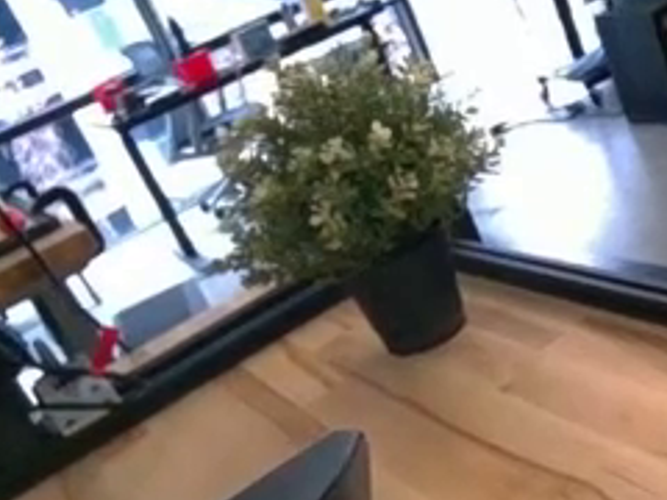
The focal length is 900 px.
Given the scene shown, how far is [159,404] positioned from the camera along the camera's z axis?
75.1cm

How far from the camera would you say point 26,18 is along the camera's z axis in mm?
3899

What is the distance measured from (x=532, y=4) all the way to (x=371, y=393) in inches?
131.29

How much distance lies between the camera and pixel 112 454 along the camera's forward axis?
707mm

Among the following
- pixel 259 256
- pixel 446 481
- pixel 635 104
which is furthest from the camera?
pixel 635 104

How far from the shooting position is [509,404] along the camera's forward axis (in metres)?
0.53

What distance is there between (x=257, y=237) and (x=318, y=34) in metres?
3.05

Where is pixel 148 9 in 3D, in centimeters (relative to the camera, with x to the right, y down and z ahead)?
(-69.8, -94.4, 388.2)

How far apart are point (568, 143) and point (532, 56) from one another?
53.9 centimetres

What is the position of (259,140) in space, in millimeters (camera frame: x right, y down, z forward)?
(-42, -68, 597)

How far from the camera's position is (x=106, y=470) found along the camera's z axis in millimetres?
687

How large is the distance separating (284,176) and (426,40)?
3244mm

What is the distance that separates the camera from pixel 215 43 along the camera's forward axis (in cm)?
351.4

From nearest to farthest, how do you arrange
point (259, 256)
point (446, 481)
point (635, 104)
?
1. point (446, 481)
2. point (259, 256)
3. point (635, 104)

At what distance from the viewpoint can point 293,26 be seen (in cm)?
359.4

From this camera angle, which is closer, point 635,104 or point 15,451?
point 15,451

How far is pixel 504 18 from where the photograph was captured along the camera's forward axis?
3674 millimetres

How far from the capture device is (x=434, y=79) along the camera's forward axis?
0.60 m

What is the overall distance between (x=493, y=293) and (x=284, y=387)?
169 mm

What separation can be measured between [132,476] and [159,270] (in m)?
2.83

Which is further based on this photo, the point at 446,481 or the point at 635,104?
the point at 635,104

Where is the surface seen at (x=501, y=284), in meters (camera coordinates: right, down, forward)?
(0.129, 0.026, 0.681)

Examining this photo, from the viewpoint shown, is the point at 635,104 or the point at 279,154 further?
the point at 635,104
